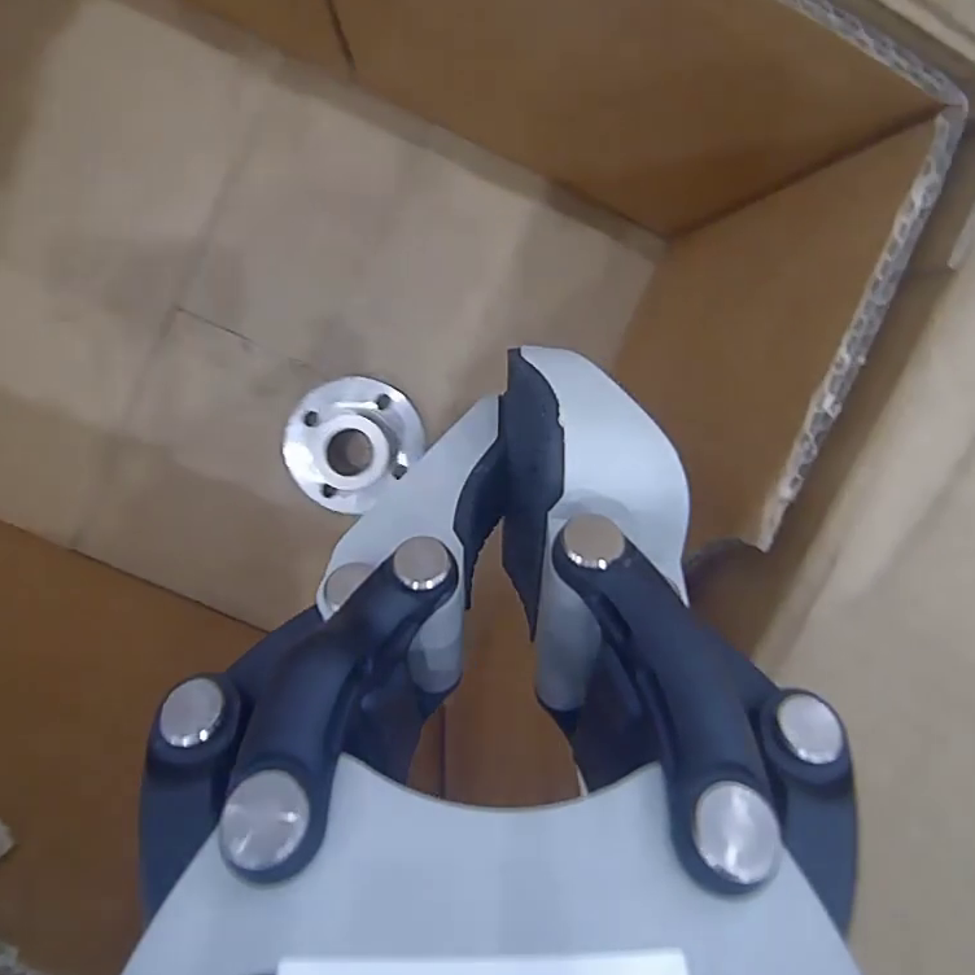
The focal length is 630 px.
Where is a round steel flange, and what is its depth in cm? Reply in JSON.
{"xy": [355, 434], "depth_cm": 25.3}
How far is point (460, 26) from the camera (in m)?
0.163
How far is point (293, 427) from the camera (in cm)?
24.8
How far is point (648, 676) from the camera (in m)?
0.074
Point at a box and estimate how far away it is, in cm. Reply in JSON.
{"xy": [764, 7], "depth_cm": 10.9}
